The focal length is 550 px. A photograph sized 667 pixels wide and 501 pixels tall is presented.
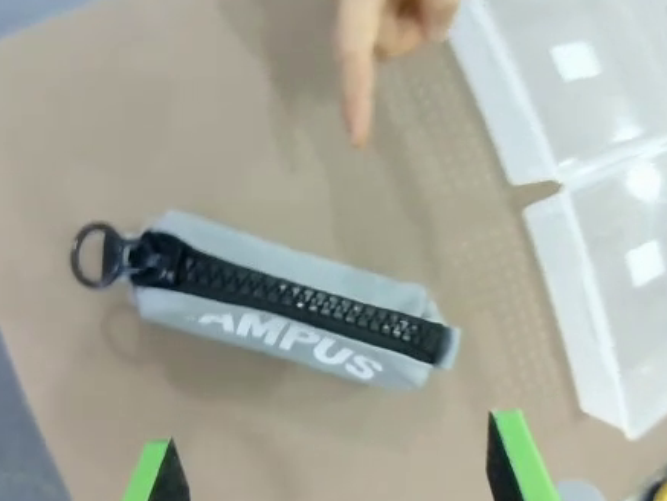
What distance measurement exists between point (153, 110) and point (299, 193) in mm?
128

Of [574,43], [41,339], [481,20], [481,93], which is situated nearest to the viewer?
[41,339]

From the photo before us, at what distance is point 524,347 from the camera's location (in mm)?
454

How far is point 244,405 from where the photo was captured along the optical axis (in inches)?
15.44

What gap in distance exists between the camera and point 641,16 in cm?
52.1

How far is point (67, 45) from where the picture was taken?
0.379m

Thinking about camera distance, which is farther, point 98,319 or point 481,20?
point 481,20

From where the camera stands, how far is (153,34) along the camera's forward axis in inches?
15.63

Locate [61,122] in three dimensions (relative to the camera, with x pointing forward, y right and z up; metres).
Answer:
(0.374, -0.201, 0.098)

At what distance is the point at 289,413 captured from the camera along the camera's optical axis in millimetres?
400

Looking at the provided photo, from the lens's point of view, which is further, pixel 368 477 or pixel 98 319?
pixel 368 477

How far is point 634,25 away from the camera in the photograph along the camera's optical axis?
0.525 m

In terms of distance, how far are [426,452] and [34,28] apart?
1.530ft

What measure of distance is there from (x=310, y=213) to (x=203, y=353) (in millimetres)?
131

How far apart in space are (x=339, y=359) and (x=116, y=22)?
31.1cm

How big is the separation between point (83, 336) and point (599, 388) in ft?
1.347

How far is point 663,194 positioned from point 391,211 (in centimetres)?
31.2

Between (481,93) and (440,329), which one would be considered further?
(481,93)

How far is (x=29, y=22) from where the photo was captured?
1.202m

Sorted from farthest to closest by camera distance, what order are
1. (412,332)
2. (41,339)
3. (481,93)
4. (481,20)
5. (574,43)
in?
(574,43)
(481,93)
(481,20)
(41,339)
(412,332)

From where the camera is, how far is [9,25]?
46.78 inches

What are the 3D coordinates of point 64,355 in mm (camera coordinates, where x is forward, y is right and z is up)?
(361, -192, -74)

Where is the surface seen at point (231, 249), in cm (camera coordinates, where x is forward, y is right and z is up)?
(38.0, -7.1, 0.1)
